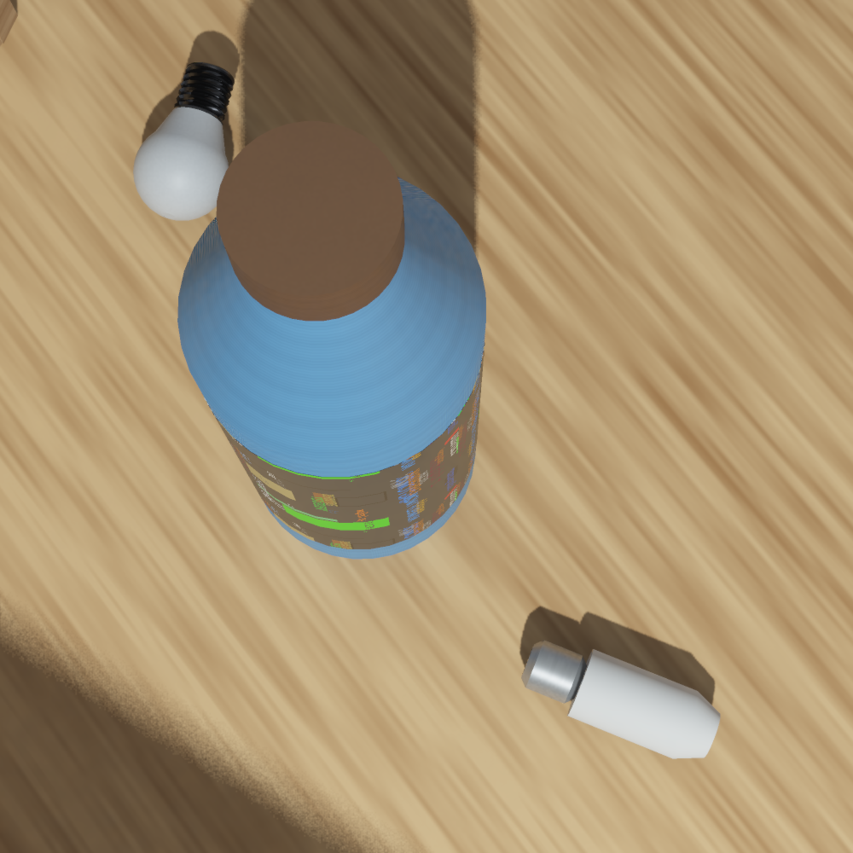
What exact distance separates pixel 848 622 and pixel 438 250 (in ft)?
0.58

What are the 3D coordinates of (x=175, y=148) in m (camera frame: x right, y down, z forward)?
(-0.065, -0.072, 0.406)

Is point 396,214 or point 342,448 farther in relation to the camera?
point 342,448

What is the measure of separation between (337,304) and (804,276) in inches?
8.12

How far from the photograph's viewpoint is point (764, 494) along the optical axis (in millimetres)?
407

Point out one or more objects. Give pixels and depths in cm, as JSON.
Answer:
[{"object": "bulb", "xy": [188, 147], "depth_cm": 40.7}]

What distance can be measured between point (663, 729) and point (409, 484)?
3.81 inches

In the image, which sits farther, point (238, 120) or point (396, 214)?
point (238, 120)

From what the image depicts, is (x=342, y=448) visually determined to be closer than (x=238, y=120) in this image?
Yes

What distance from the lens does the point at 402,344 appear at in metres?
0.28

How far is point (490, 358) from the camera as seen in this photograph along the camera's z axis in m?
0.42

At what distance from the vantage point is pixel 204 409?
0.41m

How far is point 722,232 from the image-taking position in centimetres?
42.5

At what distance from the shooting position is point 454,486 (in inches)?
14.72

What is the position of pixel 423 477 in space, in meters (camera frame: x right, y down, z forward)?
(-0.001, 0.011, 0.333)

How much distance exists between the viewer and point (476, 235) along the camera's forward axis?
0.43 meters

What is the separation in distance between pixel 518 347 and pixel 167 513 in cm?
10.2

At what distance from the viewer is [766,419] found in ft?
1.35
